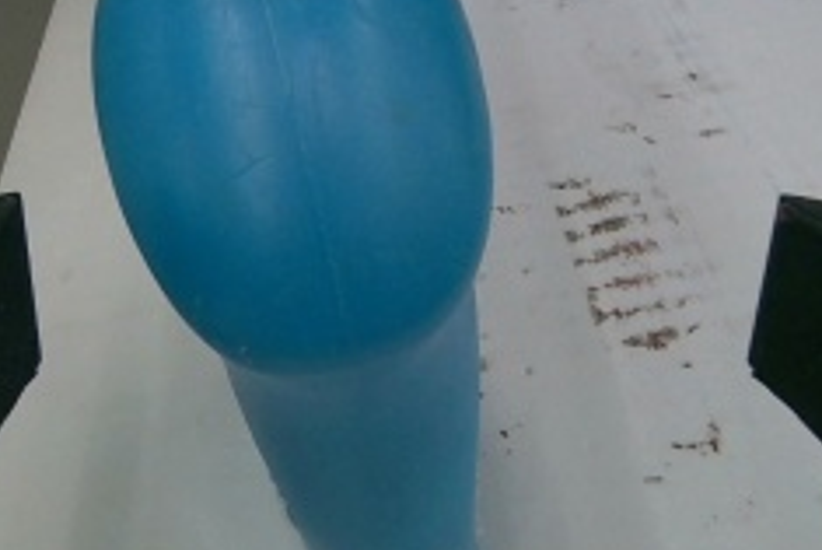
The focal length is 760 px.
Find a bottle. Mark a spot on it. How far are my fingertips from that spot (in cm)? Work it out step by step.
Where the fingertips would meet: pixel (380, 222), depth ≈ 11.2 cm
Bottle: pixel (306, 218), depth ≈ 8.3 cm
Forward = object depth - fingertip depth = 8.3 - 11.2 = -2.9 cm
Right of the fingertips ≈ -1.0 cm
Down from the fingertips ≈ -0.2 cm
Distance = sqrt(forward^2 + right^2 + down^2) = sqrt((-2.9)^2 + (-1.0)^2 + (-0.2)^2) = 3.1 cm
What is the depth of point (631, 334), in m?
0.236
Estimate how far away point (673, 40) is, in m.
0.322
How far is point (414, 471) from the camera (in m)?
0.127
